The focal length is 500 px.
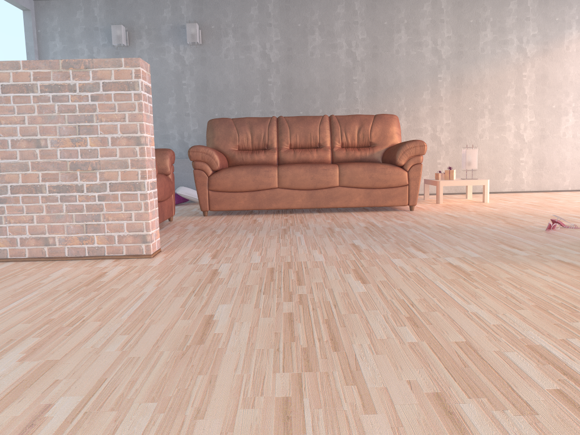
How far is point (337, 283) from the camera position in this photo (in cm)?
208

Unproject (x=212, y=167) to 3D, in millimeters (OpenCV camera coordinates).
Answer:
(-703, -451, 4569)

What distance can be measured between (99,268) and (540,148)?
5.72 m

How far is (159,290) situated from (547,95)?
5.92 m

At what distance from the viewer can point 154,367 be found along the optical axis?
1287mm

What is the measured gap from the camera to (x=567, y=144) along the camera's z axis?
249 inches

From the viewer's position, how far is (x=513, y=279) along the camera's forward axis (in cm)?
208

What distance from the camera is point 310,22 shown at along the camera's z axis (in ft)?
20.1

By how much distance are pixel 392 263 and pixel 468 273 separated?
373 millimetres

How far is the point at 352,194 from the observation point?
462 cm

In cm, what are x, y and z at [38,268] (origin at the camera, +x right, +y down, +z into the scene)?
(-126, 26, 253)

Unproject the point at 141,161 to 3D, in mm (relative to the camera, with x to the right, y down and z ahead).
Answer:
(-789, -296, 2667)

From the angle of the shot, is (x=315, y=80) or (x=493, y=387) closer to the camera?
(x=493, y=387)

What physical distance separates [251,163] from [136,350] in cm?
387

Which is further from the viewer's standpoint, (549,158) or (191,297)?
(549,158)

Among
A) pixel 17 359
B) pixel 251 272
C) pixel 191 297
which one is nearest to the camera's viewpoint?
pixel 17 359

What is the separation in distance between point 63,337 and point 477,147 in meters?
5.82

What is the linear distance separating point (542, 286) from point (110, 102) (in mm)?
2213

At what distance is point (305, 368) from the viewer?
4.12ft

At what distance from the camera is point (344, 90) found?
6215 mm

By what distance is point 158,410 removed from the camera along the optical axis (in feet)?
3.49

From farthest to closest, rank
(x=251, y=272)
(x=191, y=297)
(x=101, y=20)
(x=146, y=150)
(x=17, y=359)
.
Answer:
1. (x=101, y=20)
2. (x=146, y=150)
3. (x=251, y=272)
4. (x=191, y=297)
5. (x=17, y=359)
